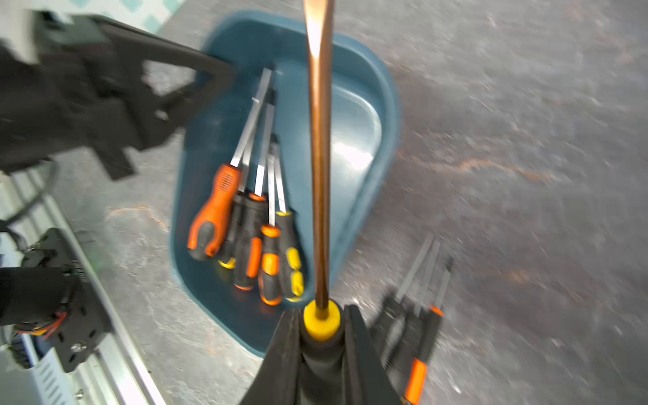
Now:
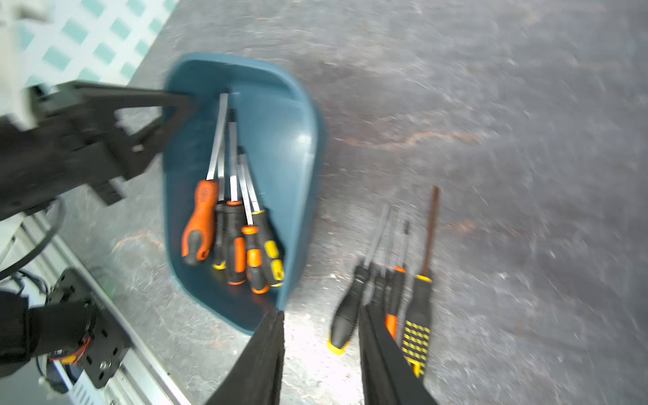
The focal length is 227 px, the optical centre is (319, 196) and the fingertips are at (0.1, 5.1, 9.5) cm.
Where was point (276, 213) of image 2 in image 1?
[302, 217]
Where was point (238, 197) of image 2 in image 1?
[263, 192]
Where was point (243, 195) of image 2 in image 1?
[269, 191]
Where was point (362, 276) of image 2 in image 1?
[393, 310]
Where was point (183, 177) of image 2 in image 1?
[203, 157]
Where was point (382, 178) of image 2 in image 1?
[427, 201]
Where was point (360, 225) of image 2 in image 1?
[394, 249]
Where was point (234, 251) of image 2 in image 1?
[249, 252]
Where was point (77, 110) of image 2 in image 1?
[97, 49]
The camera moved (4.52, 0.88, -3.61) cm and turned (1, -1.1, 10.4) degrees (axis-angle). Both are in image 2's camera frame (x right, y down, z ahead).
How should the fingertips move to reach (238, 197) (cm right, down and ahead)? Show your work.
Match in image 1: (263, 192)
Lens distortion: small
Corrected for the turn = (263, 192) rotated by (-1, 1.1, -10.4) degrees = (268, 206)
Disparity in x = 268 - 238 = 30 px
Pixels from centre = 268 - 319 = -51 px
Depth = (focal length * move right - pixels from centre * move ahead) / disparity = (227 * 4.52 - (-51) * (-3.61)) / 30 = (1026.04 - 184.11) / 30 = 841.93 / 30 = 28.1 cm
Right of the camera = (x - centre x) * depth / focal length = (238 - 319) * 28.1 / 227 = -10.0 cm
Down from the camera = (y - centre y) * depth / focal length = (197 - 196) * 28.1 / 227 = 0.1 cm
From the fingertips = (right, down, depth) - fingertips = (-10.0, 0.1, 28.1) - (0.1, 5.1, 9.5) = (-10.1, -5.0, 18.6) cm
If I closed now, would that point be between the fingertips? no
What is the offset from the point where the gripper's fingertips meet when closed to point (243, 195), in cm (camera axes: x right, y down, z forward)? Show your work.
Match in image 1: (269, 191)
Lens distortion: small
Corrected for the turn = (269, 191) rotated by (-1, 1.1, -10.4) degrees = (274, 204)
Disparity in x = 274 - 243 = 31 px
Pixels from centre = 274 - 319 = -45 px
Depth = (focal length * move right - pixels from centre * move ahead) / disparity = (227 * 4.52 - (-45) * (-3.61)) / 31 = (1026.04 - 162.45) / 31 = 863.59 / 31 = 27.9 cm
Right of the camera = (x - centre x) * depth / focal length = (243 - 319) * 27.9 / 227 = -9.3 cm
Down from the camera = (y - centre y) * depth / focal length = (195 - 196) * 27.9 / 227 = -0.1 cm
From the fingertips = (right, down, depth) - fingertips = (-9.3, -0.1, 27.9) - (0.1, 5.1, 9.5) = (-9.4, -5.2, 18.4) cm
If I closed now, would that point be between the fingertips? no
